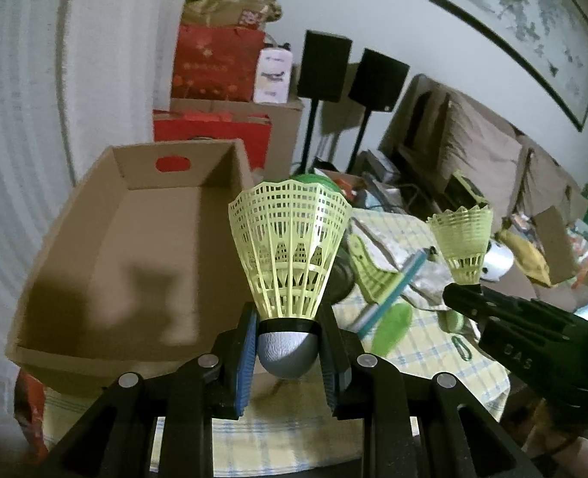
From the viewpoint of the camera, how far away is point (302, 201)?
0.114 metres

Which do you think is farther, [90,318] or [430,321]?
[430,321]

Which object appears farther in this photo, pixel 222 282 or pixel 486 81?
pixel 486 81

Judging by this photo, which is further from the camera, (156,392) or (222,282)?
(222,282)

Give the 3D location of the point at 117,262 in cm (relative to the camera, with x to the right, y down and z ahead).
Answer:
(-23.1, 3.0, 29.2)

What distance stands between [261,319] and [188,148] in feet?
1.210

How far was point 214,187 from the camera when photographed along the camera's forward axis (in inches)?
17.69

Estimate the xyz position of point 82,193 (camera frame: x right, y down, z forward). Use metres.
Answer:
(-0.268, -0.059, 0.255)

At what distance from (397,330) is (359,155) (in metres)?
1.047

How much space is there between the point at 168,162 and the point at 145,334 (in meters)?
0.288

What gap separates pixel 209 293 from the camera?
29.1 centimetres

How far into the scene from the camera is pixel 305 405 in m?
0.218

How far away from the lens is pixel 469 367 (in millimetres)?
274

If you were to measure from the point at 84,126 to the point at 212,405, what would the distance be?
381mm

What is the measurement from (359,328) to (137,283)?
27.2cm

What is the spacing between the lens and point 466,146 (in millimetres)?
838

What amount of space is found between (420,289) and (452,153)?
776 mm

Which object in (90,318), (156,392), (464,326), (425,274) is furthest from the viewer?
(425,274)

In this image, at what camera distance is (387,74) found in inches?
30.22

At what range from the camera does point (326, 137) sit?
3.738 feet

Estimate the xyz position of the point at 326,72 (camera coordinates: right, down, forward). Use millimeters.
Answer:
(101, -507, 689)

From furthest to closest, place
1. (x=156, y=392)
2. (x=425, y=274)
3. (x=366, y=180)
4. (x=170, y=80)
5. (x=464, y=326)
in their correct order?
(x=366, y=180) > (x=170, y=80) > (x=425, y=274) > (x=464, y=326) > (x=156, y=392)

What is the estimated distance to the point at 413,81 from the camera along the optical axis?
952 mm
